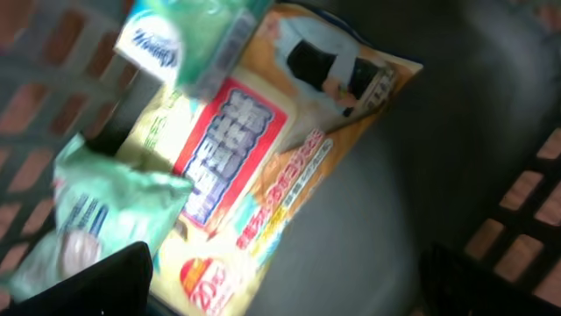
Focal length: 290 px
The side offset from the fingertips to the green-and-white pack near [175, 35] works out to 0.045 m to the left.
In the left-right direction, the yellow pack near [289, 167] is displaced from the claw by 0.005 m to the right.
Projected onto the approach axis, the distance from the fingertips to the green pack near [96, 202] comes to 0.053 m.
